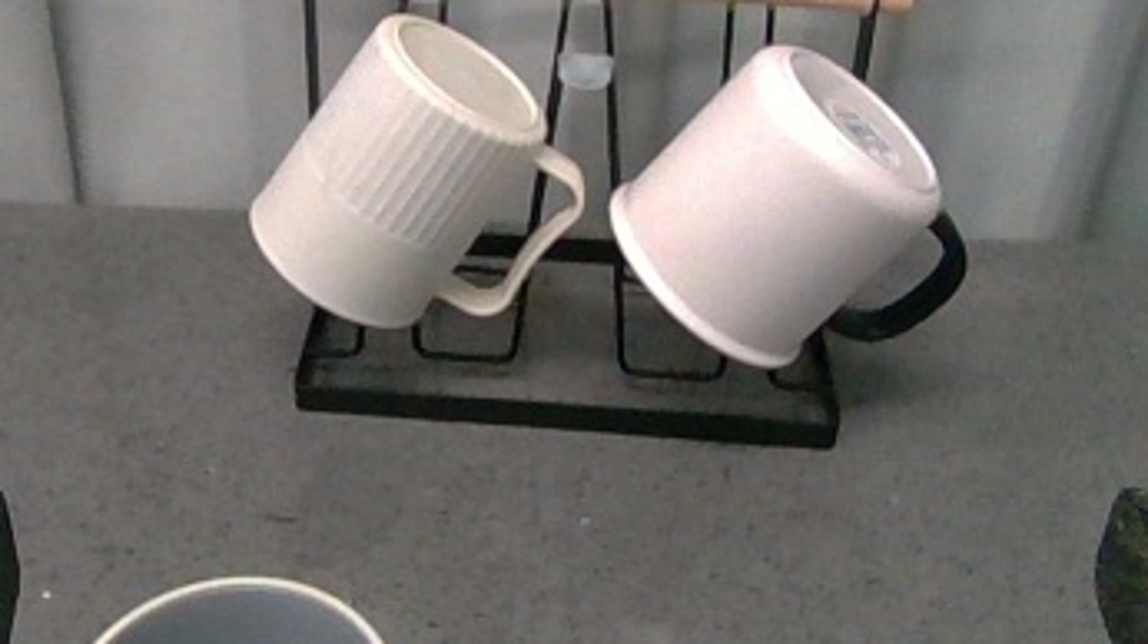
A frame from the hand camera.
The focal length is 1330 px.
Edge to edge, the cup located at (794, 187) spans 4.3 inches.
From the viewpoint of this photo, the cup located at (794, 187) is 17.8 inches away.
